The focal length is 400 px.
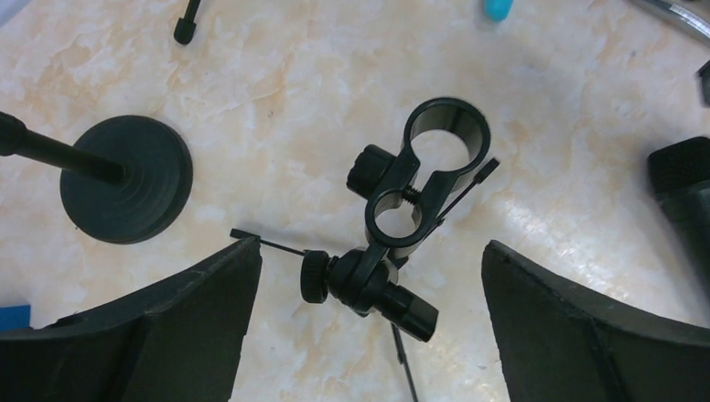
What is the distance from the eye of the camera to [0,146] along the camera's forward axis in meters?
0.23

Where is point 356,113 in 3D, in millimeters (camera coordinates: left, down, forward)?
(-1, -74, 332)

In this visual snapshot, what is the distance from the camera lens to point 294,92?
341 millimetres

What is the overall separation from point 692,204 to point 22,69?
565 millimetres

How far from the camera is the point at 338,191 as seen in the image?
32.1 cm

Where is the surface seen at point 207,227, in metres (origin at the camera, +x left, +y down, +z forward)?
(0.121, 0.022, 0.328)

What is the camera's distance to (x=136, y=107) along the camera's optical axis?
35.6cm

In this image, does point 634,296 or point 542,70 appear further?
point 542,70

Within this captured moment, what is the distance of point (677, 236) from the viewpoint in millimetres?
285

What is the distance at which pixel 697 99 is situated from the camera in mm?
302

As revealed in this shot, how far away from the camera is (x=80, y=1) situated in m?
0.38

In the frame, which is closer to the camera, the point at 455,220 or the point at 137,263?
the point at 455,220

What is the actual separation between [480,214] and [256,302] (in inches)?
7.41

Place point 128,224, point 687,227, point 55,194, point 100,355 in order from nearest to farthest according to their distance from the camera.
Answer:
point 100,355
point 687,227
point 128,224
point 55,194

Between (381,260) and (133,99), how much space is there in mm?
333

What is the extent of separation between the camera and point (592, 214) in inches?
11.64

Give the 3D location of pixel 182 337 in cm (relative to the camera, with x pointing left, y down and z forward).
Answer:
(4.0, 3.1, 9.2)

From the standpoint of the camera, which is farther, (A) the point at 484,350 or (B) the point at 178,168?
(B) the point at 178,168

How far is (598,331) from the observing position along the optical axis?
7.2 cm

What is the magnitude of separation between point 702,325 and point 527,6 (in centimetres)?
28.1

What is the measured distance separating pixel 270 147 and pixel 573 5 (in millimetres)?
285

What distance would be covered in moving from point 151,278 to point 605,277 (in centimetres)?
35.4

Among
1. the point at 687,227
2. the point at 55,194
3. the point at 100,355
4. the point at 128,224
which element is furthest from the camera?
the point at 55,194
